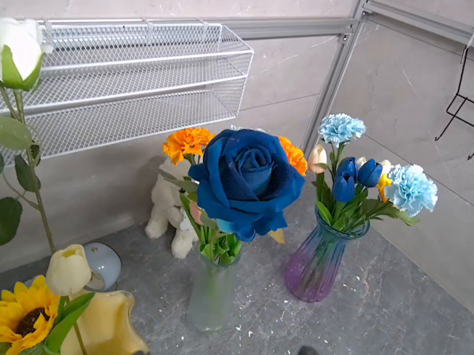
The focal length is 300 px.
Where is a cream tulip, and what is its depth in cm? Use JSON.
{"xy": [67, 275], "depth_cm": 25.9}
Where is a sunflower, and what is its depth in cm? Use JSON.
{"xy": [20, 325], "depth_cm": 29.7}
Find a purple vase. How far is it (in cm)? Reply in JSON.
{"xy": [316, 259], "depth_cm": 59.3}
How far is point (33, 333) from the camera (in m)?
0.283
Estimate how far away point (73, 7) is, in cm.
44.6
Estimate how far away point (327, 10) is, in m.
0.724
